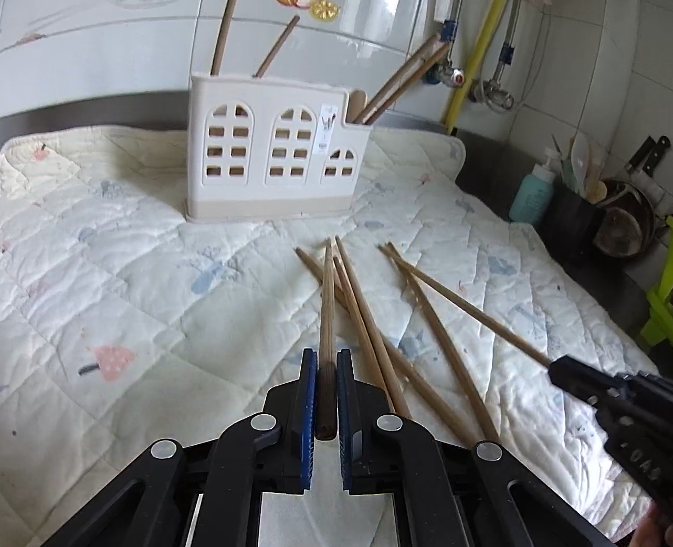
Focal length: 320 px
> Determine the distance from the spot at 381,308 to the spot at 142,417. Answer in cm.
18.6 centimetres
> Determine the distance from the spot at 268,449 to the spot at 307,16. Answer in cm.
50.1 centimetres
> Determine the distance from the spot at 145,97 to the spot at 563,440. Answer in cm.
56.6 centimetres
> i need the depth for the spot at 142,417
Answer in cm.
13.5 centimetres
